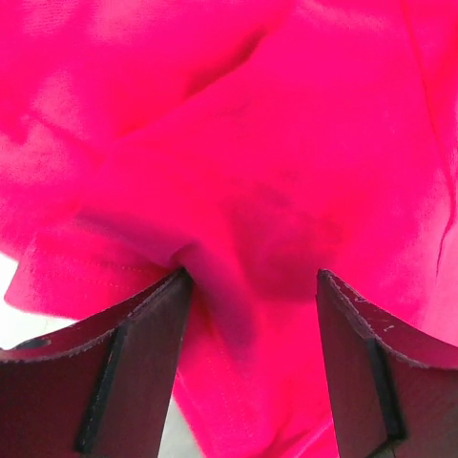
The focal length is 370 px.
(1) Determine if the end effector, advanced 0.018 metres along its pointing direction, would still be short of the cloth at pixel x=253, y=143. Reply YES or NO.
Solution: YES.
